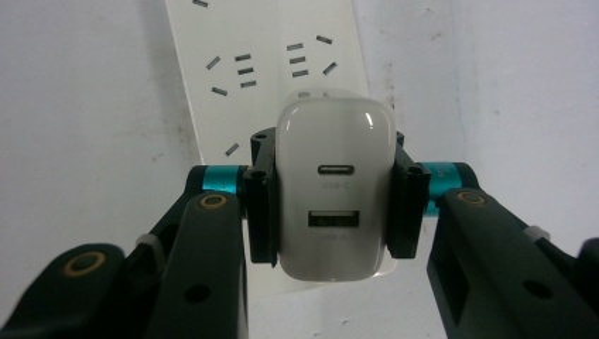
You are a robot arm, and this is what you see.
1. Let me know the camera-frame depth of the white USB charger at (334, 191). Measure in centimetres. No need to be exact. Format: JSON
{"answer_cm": 9}
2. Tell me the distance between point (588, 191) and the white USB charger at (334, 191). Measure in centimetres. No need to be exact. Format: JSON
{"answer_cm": 18}
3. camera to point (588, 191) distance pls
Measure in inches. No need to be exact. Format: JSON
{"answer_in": 7}
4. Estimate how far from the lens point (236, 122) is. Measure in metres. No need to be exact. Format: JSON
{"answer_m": 0.15}
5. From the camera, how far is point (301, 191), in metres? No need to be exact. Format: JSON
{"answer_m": 0.09}
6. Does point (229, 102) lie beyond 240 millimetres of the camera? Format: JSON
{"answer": false}
